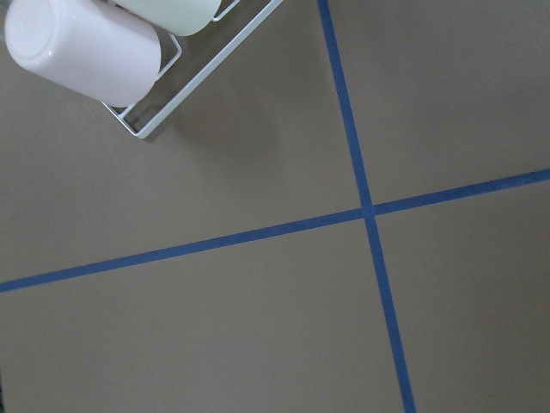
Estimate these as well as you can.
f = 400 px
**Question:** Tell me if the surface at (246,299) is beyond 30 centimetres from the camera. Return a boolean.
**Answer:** true

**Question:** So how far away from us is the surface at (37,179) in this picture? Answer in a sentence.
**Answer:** Judging by eye, the surface at (37,179) is 41.6 centimetres from the camera.

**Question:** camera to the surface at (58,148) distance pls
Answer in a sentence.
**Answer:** The estimated depth of the surface at (58,148) from the camera is 41.5 centimetres.

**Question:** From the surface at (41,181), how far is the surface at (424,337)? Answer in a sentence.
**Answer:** The Euclidean distance from the surface at (41,181) to the surface at (424,337) measures 40.8 centimetres.

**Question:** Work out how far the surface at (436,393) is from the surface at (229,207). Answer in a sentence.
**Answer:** Taking depth into account, the surface at (436,393) and the surface at (229,207) are 25.3 centimetres apart.

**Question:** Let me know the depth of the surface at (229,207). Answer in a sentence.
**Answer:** The camera's distance to the surface at (229,207) comes out to 38.8 centimetres.

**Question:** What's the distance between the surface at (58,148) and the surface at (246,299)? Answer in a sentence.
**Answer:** The straight-line distance between the surface at (58,148) and the surface at (246,299) is 25.0 centimetres.

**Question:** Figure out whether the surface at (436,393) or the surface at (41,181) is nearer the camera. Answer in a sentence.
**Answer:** Of the surface at (41,181) and the surface at (436,393), the camera is closer to the surface at (436,393).

